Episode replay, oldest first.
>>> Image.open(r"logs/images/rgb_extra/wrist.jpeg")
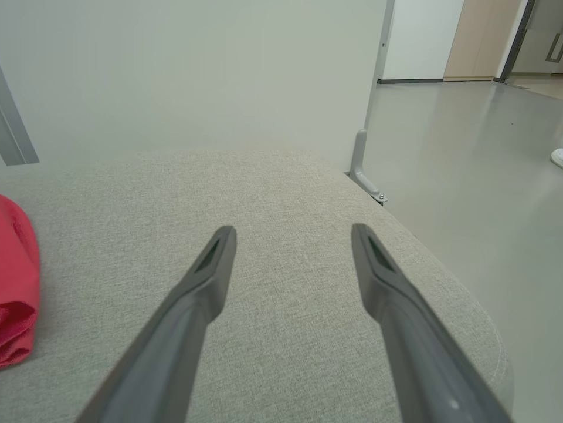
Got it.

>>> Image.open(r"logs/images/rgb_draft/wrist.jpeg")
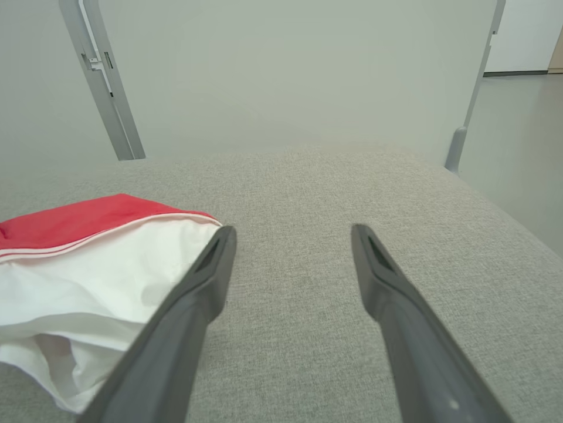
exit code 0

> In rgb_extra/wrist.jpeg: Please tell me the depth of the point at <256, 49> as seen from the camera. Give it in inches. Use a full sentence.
Along the camera's viewing axis, the point at <256, 49> is 30.0 inches out.
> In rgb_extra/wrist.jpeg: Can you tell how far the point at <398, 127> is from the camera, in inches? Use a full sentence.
Relative to the camera, the point at <398, 127> sits at a depth of 89.4 inches.
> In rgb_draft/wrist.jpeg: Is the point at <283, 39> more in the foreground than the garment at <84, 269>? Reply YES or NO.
NO
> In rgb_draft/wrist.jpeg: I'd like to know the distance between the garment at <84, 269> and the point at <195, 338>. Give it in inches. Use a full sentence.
A straight line from the garment at <84, 269> to the point at <195, 338> would be 6.0 inches long.
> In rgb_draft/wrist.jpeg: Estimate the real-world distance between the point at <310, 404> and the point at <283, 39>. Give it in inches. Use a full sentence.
The direct distance between the point at <310, 404> and the point at <283, 39> works out to 29.4 inches.
